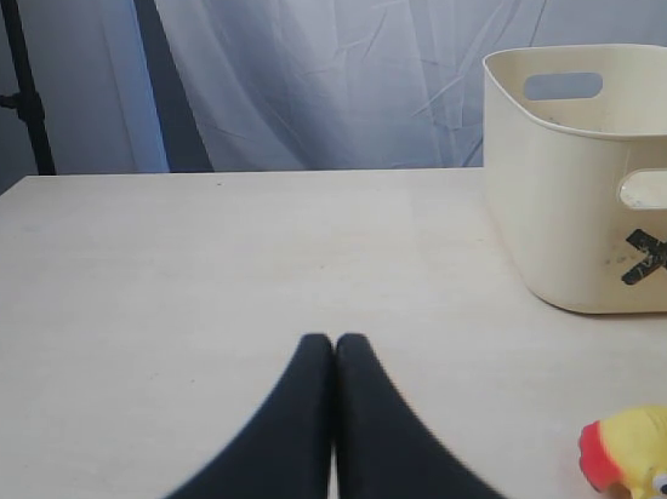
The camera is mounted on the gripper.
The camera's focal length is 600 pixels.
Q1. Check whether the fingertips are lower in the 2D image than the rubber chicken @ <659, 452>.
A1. No.

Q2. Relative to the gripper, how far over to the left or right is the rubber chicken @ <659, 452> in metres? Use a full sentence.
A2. Measured left/right from the fingertips, the rubber chicken @ <659, 452> sits 0.157 m to the right.

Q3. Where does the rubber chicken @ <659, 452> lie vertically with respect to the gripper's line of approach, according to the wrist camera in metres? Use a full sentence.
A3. On the wrist cam picture, the rubber chicken @ <659, 452> is away from where the fingers aim, vertically, by 0.136 m down.

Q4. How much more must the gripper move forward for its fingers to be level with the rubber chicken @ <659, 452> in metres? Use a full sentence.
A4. Along where the gripper points, the separation between its tips and the rubber chicken @ <659, 452> is 0.131 m.

